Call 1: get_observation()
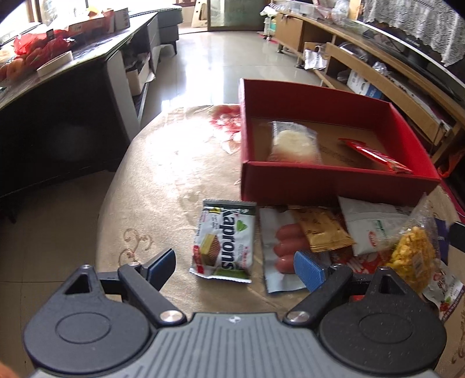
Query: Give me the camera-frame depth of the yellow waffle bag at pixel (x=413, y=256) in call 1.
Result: 16.0 centimeters
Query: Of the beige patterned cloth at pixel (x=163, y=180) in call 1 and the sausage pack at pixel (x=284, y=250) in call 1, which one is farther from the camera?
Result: The beige patterned cloth
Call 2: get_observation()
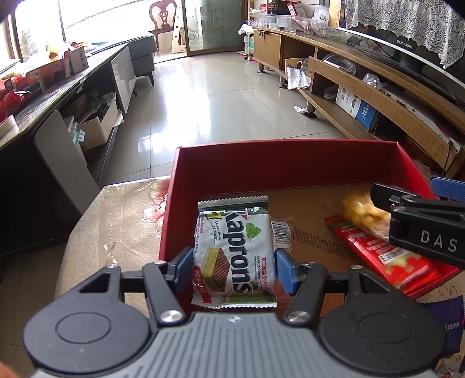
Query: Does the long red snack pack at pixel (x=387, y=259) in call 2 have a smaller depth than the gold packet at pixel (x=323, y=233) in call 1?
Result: Yep
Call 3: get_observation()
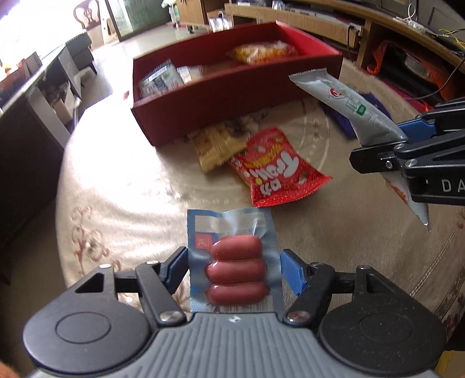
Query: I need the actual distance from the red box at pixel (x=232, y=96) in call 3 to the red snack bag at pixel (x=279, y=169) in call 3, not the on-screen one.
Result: 10.5 centimeters
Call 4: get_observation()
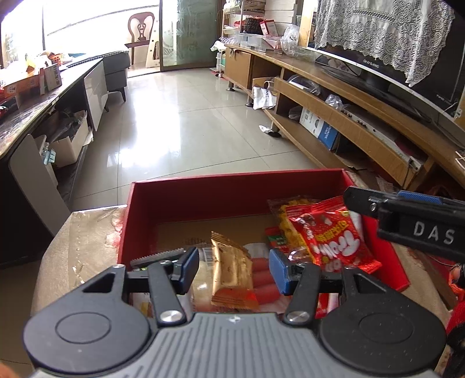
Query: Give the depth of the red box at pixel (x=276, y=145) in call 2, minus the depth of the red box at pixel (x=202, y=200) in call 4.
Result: -4.4 centimeters
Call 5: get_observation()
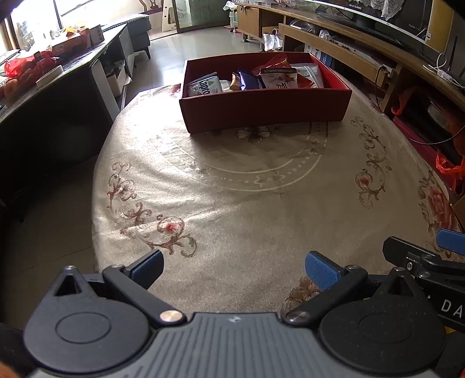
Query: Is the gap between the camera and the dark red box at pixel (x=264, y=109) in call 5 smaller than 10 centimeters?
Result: Nope
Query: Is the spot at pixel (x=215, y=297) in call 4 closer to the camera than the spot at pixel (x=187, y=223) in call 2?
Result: Yep
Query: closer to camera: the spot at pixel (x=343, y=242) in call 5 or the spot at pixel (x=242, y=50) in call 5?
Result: The spot at pixel (x=343, y=242) in call 5
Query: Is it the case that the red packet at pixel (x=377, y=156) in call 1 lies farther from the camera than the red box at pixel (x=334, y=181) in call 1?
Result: Yep
